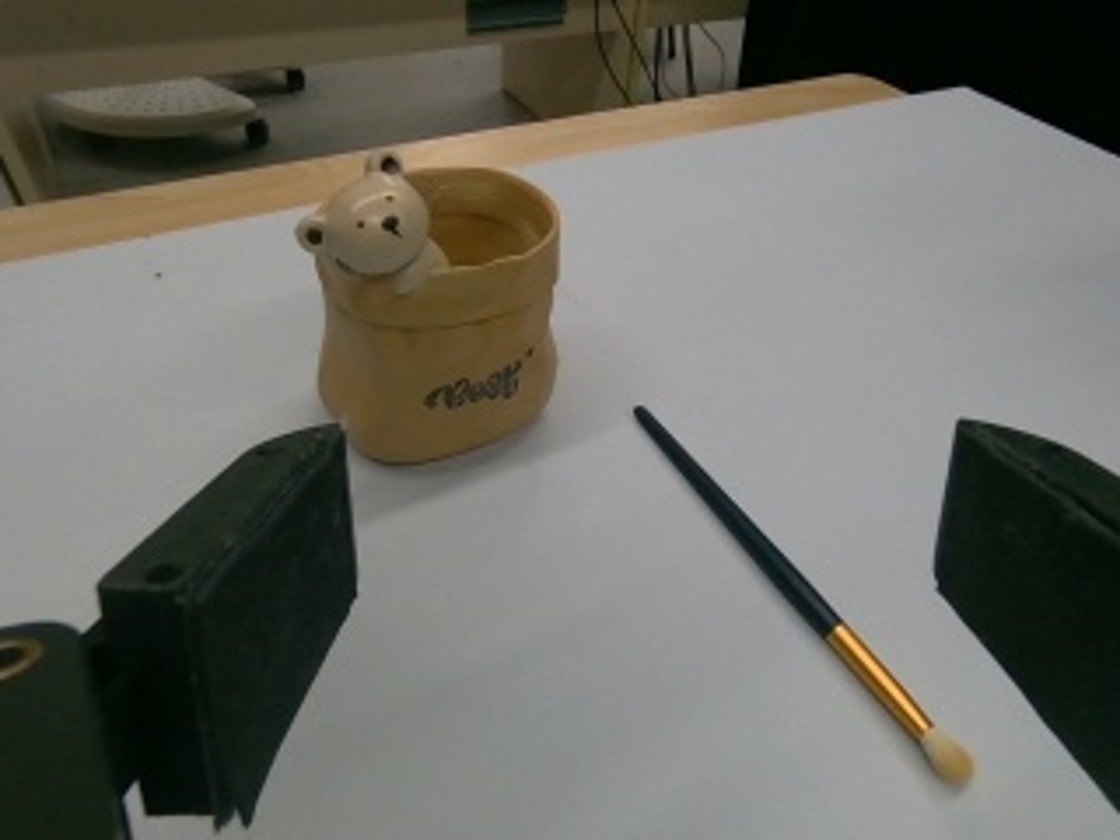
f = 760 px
Would you be wrong to say the paintbrush is in neither the centre nor the left of the picture? Answer: No.
Which vertical edge of the frame is not the closest one to the paintbrush, left or right? Answer: Left.
Scanning this photo from top to bottom, which do you reach first, the cup or the paintbrush? Answer: The cup.
After a quarter turn clockwise of the image, which of the cup or the paintbrush lies closer to the right edge? Answer: The cup.
